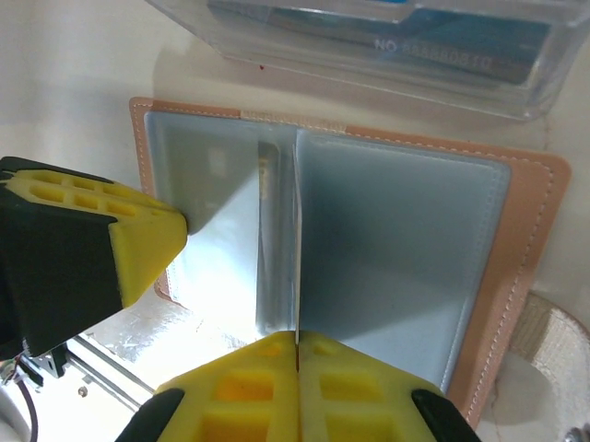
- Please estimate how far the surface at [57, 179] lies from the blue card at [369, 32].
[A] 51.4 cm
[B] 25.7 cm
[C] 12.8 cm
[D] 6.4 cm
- [C] 12.8 cm
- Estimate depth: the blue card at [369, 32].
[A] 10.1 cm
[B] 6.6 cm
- [A] 10.1 cm
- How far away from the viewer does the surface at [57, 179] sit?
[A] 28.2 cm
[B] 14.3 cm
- [B] 14.3 cm
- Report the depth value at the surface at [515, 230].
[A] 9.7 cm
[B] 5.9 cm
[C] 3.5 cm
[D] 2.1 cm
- [A] 9.7 cm
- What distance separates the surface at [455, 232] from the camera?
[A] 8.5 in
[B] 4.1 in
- [B] 4.1 in
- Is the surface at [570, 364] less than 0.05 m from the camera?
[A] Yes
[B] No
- [B] No
